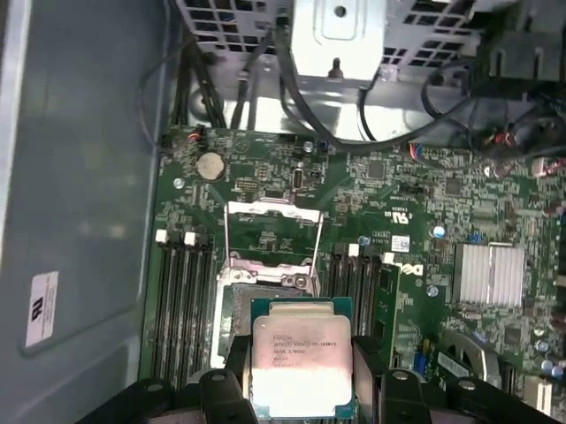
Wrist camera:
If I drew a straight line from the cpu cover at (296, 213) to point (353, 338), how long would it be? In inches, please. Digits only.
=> 4.8
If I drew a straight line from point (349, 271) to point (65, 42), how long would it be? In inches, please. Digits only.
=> 8.3
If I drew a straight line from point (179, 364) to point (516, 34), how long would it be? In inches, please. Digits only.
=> 11.7
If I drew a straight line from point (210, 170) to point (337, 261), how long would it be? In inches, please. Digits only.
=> 4.5
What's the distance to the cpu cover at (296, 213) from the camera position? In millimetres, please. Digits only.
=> 261
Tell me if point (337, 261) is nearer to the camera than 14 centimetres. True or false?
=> false
